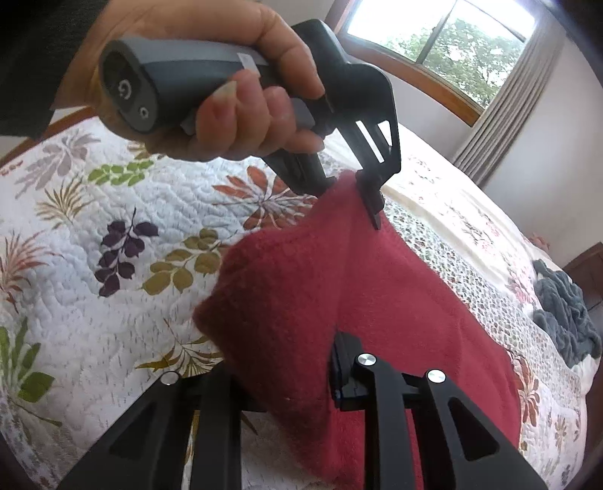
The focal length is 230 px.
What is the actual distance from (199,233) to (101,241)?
0.106m

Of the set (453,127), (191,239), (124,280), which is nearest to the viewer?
(124,280)

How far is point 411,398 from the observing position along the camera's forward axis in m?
0.065

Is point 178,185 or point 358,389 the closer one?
point 358,389

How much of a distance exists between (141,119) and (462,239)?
63.9 centimetres

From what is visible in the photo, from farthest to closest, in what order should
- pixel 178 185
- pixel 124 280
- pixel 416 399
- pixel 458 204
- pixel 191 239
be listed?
pixel 458 204
pixel 178 185
pixel 191 239
pixel 124 280
pixel 416 399

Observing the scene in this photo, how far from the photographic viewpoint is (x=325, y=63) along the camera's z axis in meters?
0.106

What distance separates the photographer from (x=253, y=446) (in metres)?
0.118

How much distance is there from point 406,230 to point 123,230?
0.422 m

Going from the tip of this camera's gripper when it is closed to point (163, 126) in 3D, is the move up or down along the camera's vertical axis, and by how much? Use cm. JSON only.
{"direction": "up", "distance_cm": 8.5}

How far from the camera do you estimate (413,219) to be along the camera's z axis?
433 millimetres

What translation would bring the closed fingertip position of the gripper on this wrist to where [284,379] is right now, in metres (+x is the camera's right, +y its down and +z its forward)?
(-0.007, 0.007, -0.055)

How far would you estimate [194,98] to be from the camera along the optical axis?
0.061m

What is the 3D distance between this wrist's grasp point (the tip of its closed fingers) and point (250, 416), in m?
0.085

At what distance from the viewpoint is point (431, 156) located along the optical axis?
2.906 ft

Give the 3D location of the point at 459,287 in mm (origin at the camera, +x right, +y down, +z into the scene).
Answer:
(299, 57, 365)

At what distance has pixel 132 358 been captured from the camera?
120 mm

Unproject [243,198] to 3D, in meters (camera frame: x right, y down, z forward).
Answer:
(-0.070, -0.071, 0.271)

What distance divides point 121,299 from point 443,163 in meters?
1.230

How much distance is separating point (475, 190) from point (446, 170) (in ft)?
0.627

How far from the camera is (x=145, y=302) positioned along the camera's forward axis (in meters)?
0.151

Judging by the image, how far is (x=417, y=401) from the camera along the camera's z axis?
0.212ft

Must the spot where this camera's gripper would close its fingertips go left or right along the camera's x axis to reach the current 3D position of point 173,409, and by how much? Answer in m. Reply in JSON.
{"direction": "left", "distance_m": 0.041}

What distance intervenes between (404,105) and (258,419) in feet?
6.196

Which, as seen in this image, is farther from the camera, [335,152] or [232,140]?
[335,152]

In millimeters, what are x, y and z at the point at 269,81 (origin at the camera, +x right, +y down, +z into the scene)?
(-16, -88, 91)

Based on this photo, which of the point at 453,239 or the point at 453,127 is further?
the point at 453,127
